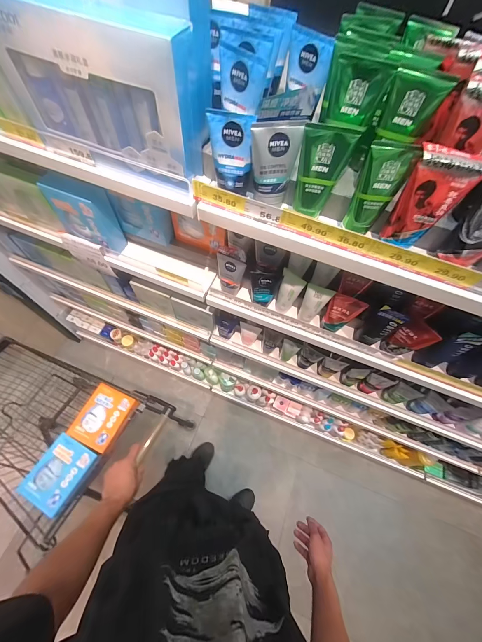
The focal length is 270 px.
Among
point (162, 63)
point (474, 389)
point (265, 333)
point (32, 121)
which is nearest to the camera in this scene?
point (162, 63)

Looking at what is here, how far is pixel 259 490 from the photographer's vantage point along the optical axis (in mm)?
1488

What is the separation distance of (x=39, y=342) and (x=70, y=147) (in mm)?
1399

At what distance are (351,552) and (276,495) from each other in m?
0.432

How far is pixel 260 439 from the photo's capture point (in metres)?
1.559

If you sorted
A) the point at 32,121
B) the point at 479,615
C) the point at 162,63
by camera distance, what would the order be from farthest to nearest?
the point at 479,615 > the point at 32,121 > the point at 162,63

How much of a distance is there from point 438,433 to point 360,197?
0.977m

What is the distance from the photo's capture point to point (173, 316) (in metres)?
0.953

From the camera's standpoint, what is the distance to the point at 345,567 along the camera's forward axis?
1.352 metres

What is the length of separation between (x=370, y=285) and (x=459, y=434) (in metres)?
0.700

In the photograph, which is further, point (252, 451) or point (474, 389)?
point (252, 451)

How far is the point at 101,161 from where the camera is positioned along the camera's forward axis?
18.43 inches

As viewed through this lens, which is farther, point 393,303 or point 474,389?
point 474,389

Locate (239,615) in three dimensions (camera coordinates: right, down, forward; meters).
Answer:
(-0.001, 0.318, 0.297)

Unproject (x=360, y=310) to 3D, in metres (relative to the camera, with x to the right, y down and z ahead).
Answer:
(0.259, -0.024, 0.590)

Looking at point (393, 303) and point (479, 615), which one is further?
point (479, 615)

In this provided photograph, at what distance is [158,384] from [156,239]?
1.220 m

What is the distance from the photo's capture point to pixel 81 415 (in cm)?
91.7

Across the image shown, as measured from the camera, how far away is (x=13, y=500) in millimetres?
760

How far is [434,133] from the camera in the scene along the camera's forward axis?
1.277 ft

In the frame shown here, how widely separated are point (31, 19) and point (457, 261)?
63.4 centimetres

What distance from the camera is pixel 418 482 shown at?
141.6 centimetres

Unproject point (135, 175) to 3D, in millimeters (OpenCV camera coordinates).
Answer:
(-184, -254, 464)
